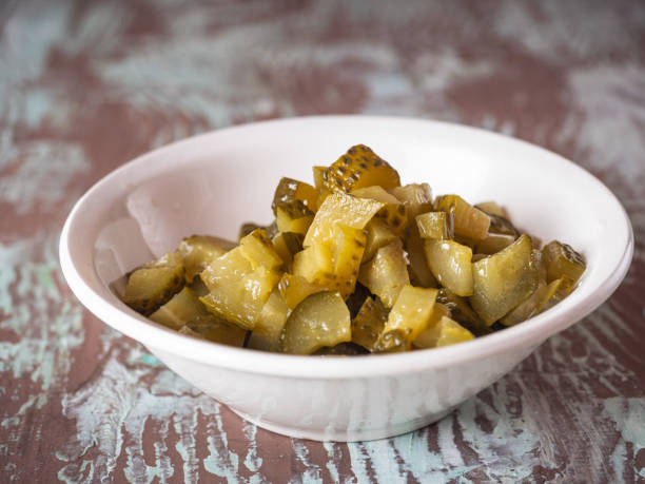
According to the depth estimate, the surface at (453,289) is 303 mm from the camera.
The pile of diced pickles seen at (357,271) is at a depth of 299 mm.
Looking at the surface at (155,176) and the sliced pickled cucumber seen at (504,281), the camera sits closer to the sliced pickled cucumber seen at (504,281).
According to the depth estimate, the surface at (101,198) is 343 mm from the camera.
